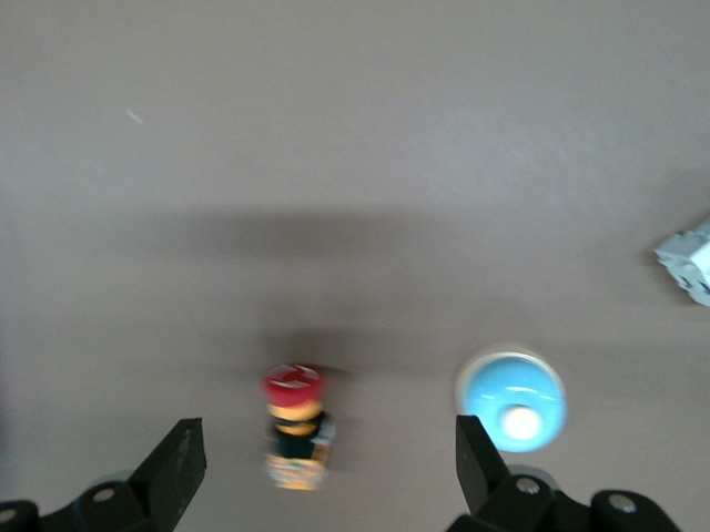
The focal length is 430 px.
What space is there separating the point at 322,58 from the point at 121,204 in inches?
6.63

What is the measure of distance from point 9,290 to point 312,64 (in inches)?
10.92

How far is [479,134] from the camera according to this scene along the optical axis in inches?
10.18

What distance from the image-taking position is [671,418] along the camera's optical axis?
272 mm

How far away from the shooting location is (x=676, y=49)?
239 mm

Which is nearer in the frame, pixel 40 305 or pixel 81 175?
pixel 81 175

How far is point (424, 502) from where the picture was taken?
11.96 inches

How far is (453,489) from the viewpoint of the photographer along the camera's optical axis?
0.983ft

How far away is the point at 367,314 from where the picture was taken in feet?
0.940

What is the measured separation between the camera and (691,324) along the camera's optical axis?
262 millimetres

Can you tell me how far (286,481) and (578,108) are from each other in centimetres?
29.7

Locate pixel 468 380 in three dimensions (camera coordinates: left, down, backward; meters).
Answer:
(-0.070, 0.071, -0.270)

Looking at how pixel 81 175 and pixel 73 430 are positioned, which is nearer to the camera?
pixel 81 175

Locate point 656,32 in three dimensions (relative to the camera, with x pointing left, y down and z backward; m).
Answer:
(-0.167, -0.132, -0.238)

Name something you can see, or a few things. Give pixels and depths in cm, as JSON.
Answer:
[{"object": "blue bell", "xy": [510, 402], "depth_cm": 24.7}]

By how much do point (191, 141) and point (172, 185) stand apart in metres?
0.033

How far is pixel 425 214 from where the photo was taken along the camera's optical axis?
10.67 inches

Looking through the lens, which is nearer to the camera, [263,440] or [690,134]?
[690,134]
